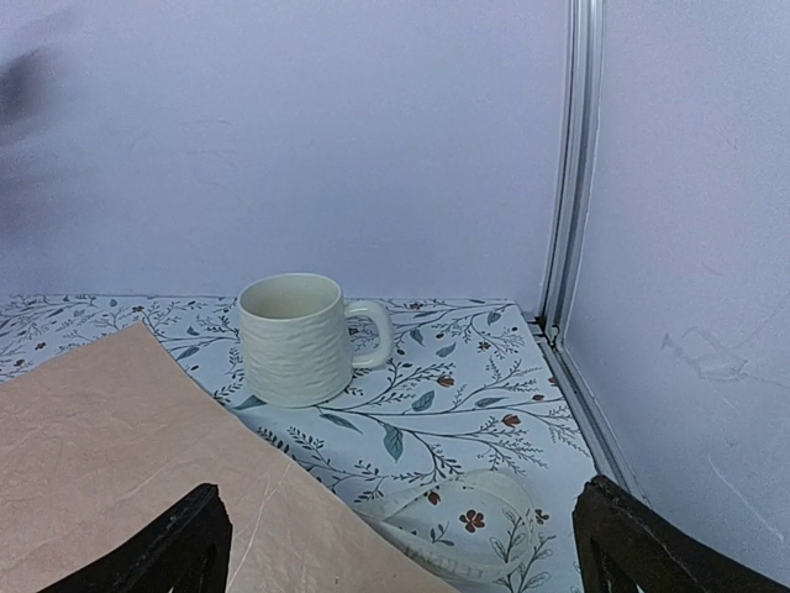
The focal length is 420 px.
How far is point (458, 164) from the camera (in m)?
0.450
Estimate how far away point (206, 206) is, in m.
0.469
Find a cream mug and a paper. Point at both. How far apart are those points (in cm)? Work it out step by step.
Cream mug: pixel (300, 361), depth ≈ 31.8 cm
Paper: pixel (111, 433), depth ≈ 28.9 cm
Offset across the image ≈ 18.1 cm
Depth offset = 31.8 - 28.9 = 2.9 cm
Distance = sqrt(offset across the image^2 + depth offset^2) = sqrt(18.1^2 + 2.9^2) = 18.3 cm
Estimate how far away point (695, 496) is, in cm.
22.8
